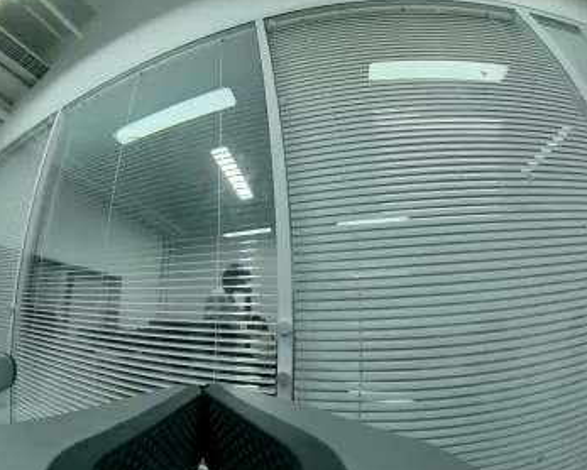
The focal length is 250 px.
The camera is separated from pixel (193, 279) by 614 millimetres.
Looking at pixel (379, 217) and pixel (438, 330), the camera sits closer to pixel (438, 330).
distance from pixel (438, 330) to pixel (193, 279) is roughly 583 millimetres
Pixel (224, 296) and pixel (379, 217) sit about 413 millimetres from each other.
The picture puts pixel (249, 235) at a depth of 638 millimetres.
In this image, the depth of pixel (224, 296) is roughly 594 millimetres.
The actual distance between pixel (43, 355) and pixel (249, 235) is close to 881 millimetres.
